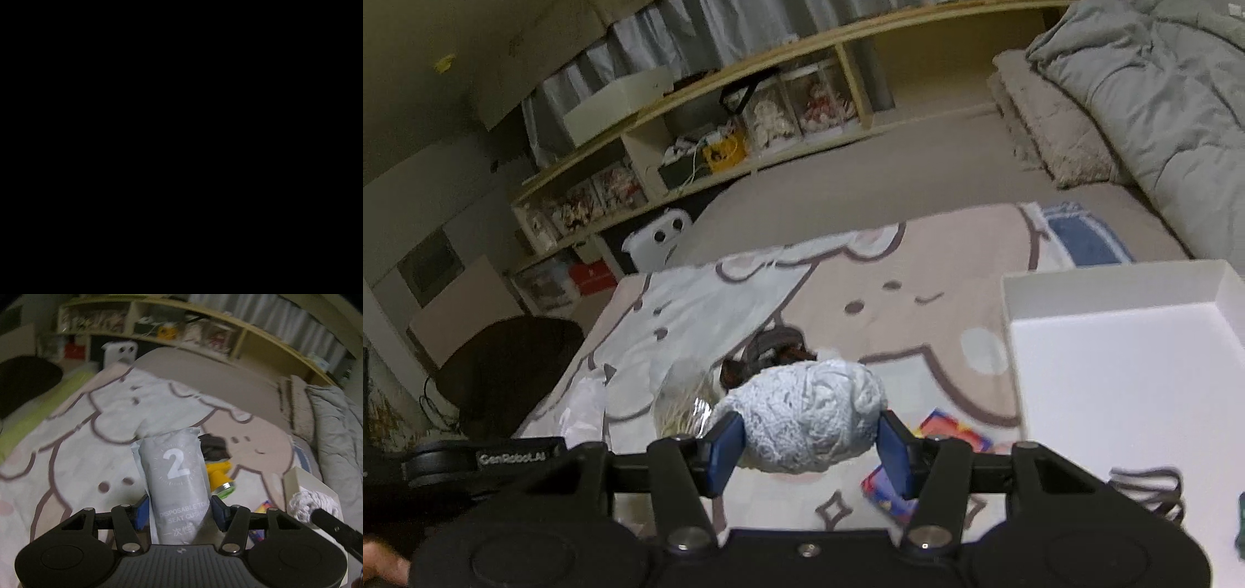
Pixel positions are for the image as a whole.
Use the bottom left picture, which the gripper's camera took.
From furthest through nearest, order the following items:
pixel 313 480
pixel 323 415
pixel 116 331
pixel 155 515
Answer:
pixel 116 331, pixel 323 415, pixel 313 480, pixel 155 515

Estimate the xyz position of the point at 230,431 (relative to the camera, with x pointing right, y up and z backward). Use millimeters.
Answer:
(138, 76, -453)

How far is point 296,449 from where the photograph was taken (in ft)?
1.687

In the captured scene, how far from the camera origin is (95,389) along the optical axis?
0.398 metres

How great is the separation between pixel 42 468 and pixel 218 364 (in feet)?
3.026

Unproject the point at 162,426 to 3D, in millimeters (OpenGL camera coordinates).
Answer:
(-43, 77, -389)

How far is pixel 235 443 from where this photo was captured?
0.429 m

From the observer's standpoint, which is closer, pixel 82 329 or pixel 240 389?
pixel 240 389

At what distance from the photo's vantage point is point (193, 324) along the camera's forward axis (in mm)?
796

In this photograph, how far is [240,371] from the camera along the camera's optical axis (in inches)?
33.48

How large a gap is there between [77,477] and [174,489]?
0.660ft

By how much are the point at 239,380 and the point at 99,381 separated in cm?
66.7

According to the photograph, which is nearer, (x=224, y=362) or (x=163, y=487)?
(x=163, y=487)

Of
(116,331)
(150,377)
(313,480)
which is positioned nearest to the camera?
(313,480)

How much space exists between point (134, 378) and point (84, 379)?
0.372 metres

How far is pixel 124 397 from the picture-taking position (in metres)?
0.410

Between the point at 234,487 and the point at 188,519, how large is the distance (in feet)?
0.604

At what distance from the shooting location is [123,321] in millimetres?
788

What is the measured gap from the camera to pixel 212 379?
673 millimetres

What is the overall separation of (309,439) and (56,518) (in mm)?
924

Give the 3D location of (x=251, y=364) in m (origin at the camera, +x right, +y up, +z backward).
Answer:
(0.521, 0.702, -1.029)

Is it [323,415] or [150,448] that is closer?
[150,448]

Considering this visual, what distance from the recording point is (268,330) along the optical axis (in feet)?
2.755
